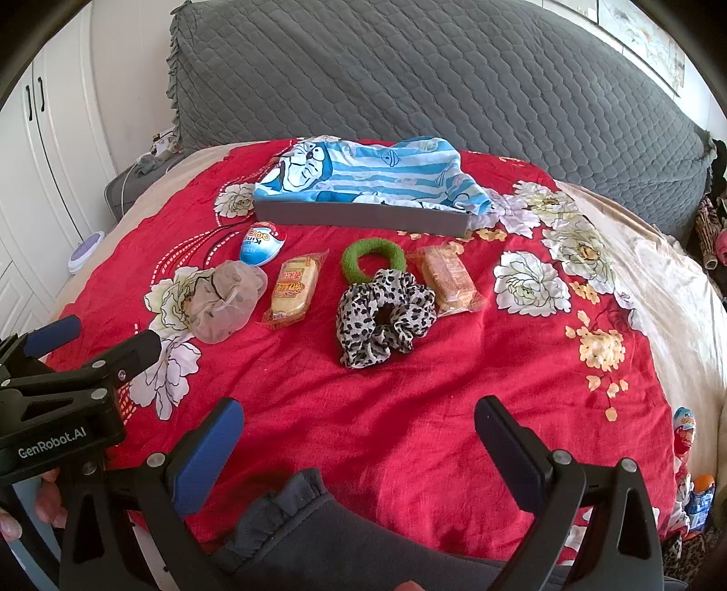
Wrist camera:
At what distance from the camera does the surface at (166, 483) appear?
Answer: Around 0.056 m.
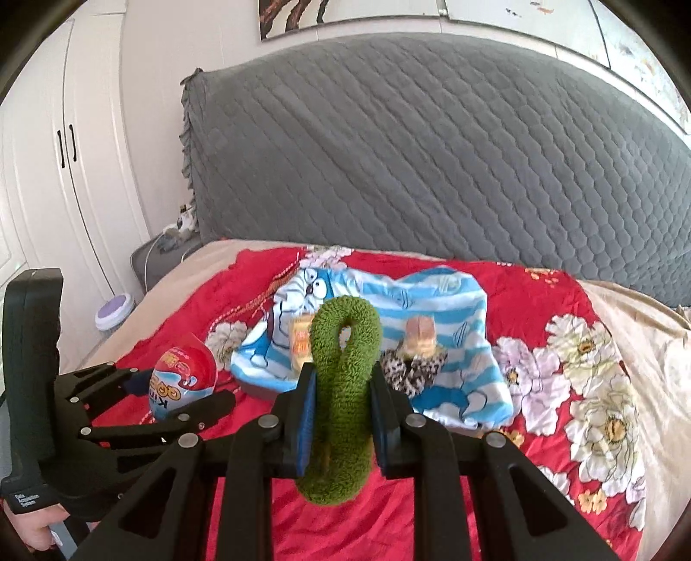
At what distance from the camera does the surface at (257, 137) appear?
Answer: Around 0.513 m.
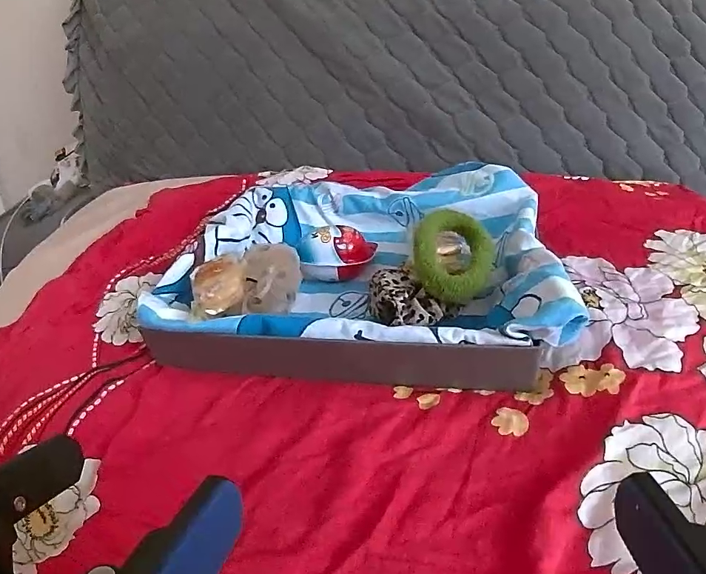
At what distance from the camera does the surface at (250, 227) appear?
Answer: Around 0.406 m.
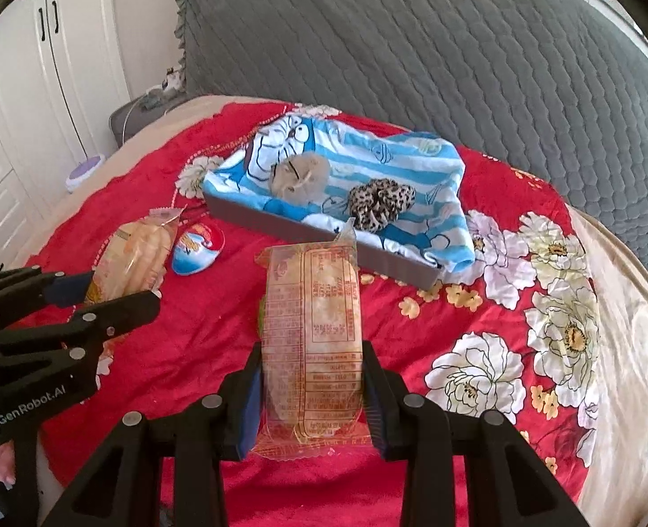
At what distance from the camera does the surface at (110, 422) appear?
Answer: Around 0.152 m.
